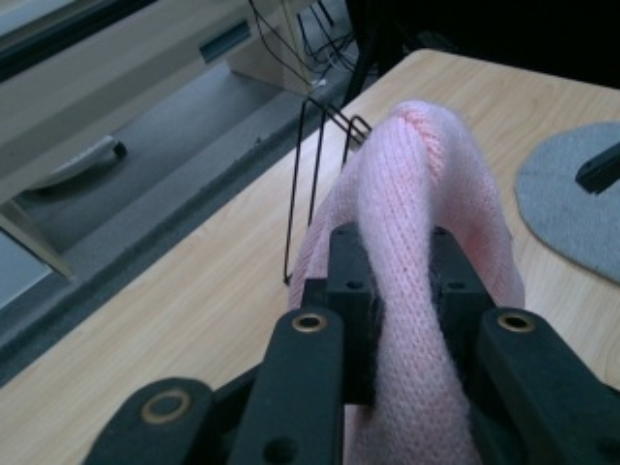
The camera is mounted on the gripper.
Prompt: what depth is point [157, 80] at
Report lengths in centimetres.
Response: ~139.1 cm

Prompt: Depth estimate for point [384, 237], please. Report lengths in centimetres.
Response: ~8.9 cm

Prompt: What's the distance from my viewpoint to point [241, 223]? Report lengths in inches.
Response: ~21.4 in

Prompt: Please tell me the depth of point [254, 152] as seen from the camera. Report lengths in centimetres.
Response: ~164.1 cm

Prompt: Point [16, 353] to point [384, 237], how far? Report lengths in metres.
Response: ~1.533 m

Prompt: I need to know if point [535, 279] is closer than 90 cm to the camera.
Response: Yes

